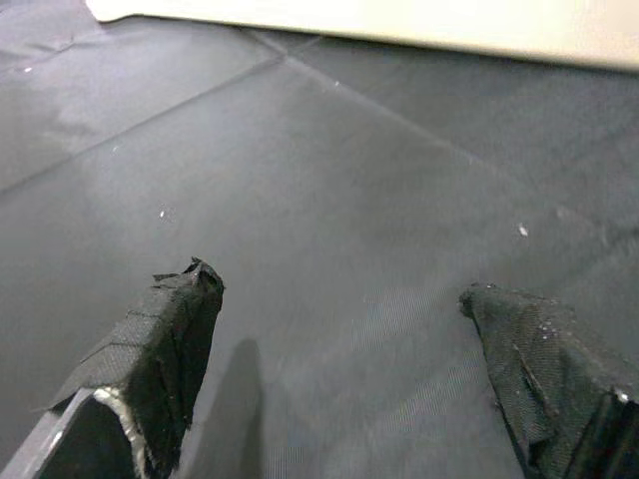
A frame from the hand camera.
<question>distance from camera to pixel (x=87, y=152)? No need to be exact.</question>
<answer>about 24 cm</answer>
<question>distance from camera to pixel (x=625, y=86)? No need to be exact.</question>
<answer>about 17 cm</answer>
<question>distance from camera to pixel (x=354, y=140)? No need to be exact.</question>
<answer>about 19 cm</answer>
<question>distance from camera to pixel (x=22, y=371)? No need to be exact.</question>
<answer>about 14 cm</answer>
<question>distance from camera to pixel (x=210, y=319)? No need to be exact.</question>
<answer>about 9 cm</answer>
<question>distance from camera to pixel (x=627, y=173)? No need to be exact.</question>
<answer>about 14 cm</answer>
